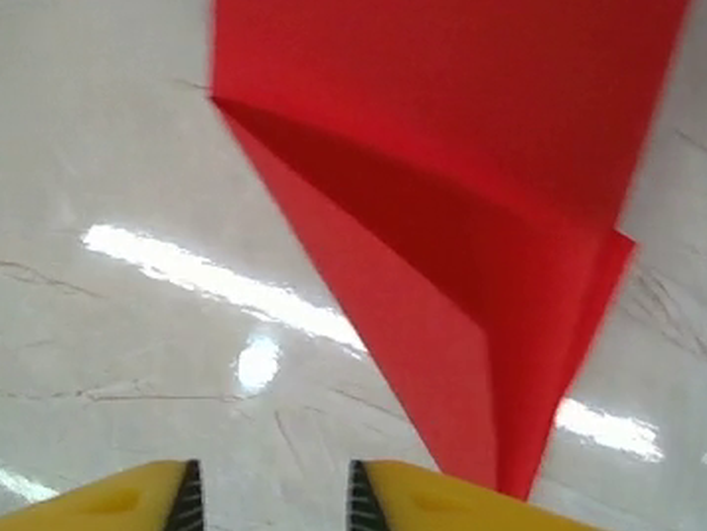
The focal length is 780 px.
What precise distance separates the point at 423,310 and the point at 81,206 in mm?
91

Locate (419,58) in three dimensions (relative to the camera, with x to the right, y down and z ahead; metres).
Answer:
(0.014, -0.045, 0.166)

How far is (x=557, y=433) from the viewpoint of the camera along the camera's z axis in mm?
186

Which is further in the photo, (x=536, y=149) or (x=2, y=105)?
(x=2, y=105)

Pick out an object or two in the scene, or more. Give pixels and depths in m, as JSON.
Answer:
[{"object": "plane", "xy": [471, 26], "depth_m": 0.162}]

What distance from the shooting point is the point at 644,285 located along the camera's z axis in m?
0.171

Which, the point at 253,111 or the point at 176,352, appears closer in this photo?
the point at 253,111

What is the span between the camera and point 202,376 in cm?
20.4

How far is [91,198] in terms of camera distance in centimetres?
19.5

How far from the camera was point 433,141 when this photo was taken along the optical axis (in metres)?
0.171

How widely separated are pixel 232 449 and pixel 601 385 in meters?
0.094

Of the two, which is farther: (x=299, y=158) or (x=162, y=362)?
(x=162, y=362)

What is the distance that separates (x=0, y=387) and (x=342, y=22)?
0.477 ft

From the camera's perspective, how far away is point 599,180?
166mm

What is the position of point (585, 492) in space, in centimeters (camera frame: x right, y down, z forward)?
(5.2, 5.2, 18.9)

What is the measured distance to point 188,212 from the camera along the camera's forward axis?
0.190m

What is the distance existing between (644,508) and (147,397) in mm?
125

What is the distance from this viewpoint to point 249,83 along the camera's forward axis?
17.6 centimetres
